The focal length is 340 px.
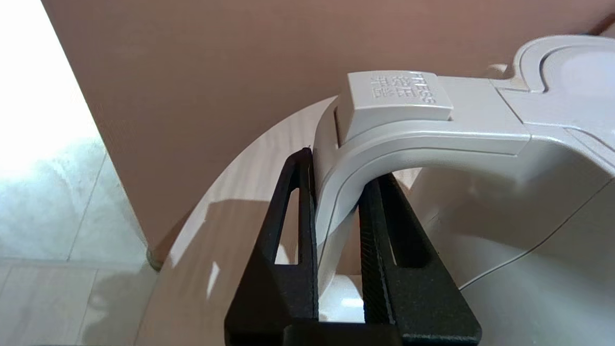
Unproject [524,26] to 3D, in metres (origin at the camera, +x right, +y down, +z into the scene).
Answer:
(0.248, -0.167, 0.393)

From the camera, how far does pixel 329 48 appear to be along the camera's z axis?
0.415m

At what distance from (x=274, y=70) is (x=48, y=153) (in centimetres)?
102.8

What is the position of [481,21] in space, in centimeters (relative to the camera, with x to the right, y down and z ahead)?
(19.6, -17.1, 38.8)

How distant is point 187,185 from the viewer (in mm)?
651

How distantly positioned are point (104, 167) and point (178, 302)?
3.455 feet

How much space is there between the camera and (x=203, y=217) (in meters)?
0.270

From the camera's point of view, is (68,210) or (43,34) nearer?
(68,210)

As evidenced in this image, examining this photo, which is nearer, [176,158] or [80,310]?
[176,158]

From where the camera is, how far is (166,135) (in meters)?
0.536

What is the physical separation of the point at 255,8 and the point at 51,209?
98.9 cm

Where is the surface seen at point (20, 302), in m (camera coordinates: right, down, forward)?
(-0.743, 0.336, 0.867)

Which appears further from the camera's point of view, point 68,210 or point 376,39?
point 68,210

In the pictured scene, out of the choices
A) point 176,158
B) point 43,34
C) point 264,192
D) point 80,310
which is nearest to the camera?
point 264,192

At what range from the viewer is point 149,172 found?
0.614 metres

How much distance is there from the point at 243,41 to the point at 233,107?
10.7 cm

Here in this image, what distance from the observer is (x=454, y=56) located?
42.6 cm

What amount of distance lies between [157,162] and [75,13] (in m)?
0.267

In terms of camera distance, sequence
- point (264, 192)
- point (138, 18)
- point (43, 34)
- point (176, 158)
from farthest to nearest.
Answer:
point (43, 34)
point (176, 158)
point (138, 18)
point (264, 192)

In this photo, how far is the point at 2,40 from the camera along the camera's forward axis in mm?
1289

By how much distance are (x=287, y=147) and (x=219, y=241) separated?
0.107 metres

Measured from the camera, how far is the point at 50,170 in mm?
1062

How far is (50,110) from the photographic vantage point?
1.173 metres
